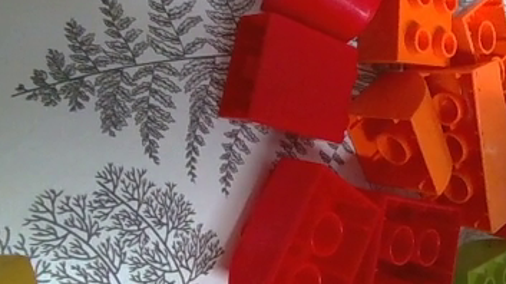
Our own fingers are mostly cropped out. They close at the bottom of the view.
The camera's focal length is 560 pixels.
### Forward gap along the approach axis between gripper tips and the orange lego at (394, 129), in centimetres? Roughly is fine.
9cm along the approach axis.

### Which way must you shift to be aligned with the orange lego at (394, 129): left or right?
Right, I think.

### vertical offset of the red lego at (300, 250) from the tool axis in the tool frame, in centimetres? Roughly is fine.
For the arm to point straight at the red lego at (300, 250), its up/down shift in the tool frame is 4cm down.

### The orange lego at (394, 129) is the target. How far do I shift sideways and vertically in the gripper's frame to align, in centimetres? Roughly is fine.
The gripper should go 3cm to the right and 3cm down.

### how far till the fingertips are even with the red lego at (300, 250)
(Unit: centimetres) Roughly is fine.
About 5cm along the axis.

